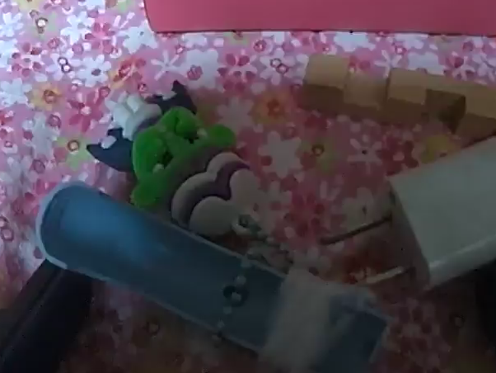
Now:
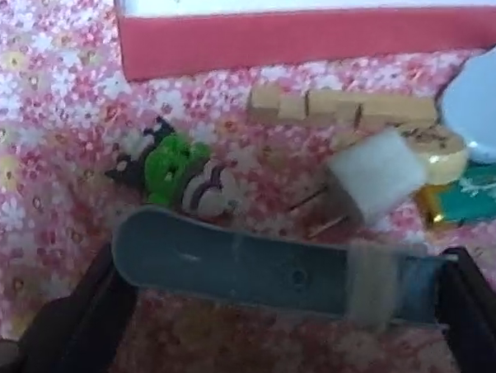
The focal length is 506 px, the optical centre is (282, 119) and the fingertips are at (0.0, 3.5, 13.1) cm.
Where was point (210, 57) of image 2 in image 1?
[262, 8]
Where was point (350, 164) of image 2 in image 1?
[426, 188]
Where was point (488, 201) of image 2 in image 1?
out of view
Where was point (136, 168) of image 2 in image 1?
[125, 148]
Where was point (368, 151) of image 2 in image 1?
[459, 172]
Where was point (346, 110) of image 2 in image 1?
[440, 103]
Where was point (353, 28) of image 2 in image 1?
out of view
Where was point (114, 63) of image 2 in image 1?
[143, 8]
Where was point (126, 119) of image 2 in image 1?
[140, 80]
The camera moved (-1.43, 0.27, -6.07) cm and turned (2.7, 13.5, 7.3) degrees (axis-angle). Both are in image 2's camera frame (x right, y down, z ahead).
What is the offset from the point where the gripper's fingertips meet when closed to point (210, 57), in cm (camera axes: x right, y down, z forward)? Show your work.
Match in image 1: (262, 8)
Lens distortion: small
Corrected for the turn = (262, 8) rotated by (-2.7, -13.5, -7.3) degrees = (127, 40)
Shift in x = 127 - 210 = -83 px
Pixels from centre = 127 - 282 = -155 px
Depth = (focal length · move right - pixels from centre · move ahead) / shift = (506 · (-1.43) - (-155) · (-6.07)) / (-83) = (-723.58 - 940.85) / (-83) = -1664.43 / (-83) = 20.1 cm
Right of the camera = (x - centre x) · depth / focal length = (210 - 282) · 20.1 / 506 = -2.9 cm
Down from the camera = (y - centre y) · depth / focal length = (57 - 119) · 20.1 / 506 = -2.5 cm
From the fingertips = (right, down, depth) - fingertips = (-2.9, -2.5, 20.1) - (0.0, 3.5, 13.1) = (-2.9, -6.0, 7.0) cm
Between the fingers? no
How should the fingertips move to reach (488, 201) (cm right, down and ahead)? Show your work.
Match in image 1: out of view, so can't triangulate
Depth by eye ≈ 18.0 cm
Right of the camera ≈ 7.9 cm
Down from the camera ≈ 3.1 cm
From the fingertips = (right, down, depth) - fingertips = (7.9, 3.1, 18.0) - (0.0, 3.5, 13.1) = (7.9, -0.4, 4.9) cm
Between the fingers? no
